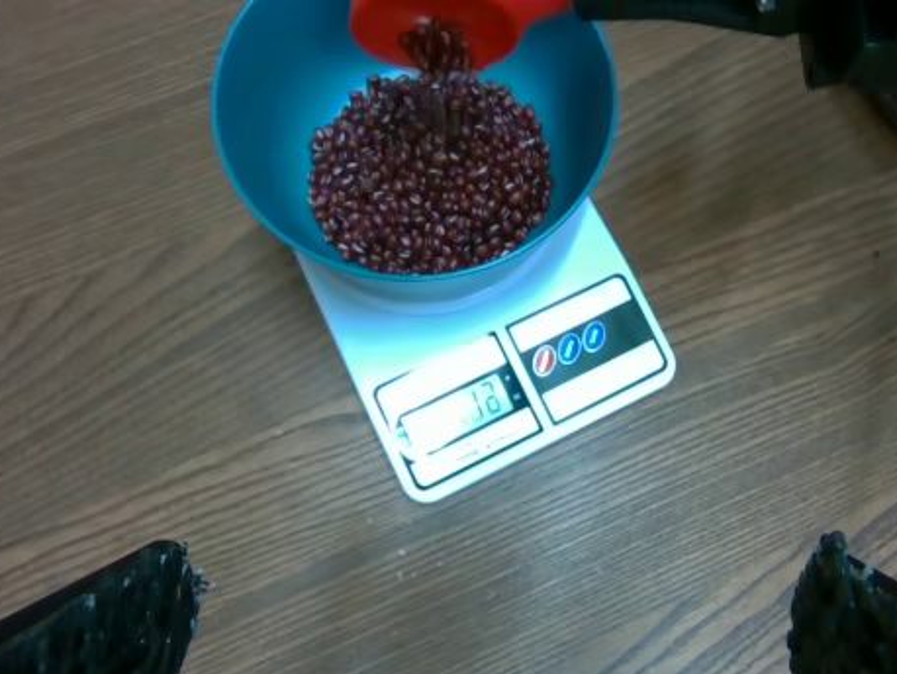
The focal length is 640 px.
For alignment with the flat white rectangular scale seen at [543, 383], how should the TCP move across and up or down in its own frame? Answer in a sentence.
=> It's 1.9 cm right and 8.2 cm down.
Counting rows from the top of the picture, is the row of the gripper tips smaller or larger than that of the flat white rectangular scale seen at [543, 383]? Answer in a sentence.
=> The row number is larger for the gripper tips.
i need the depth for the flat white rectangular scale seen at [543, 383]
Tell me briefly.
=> Looks like 32.0 cm.
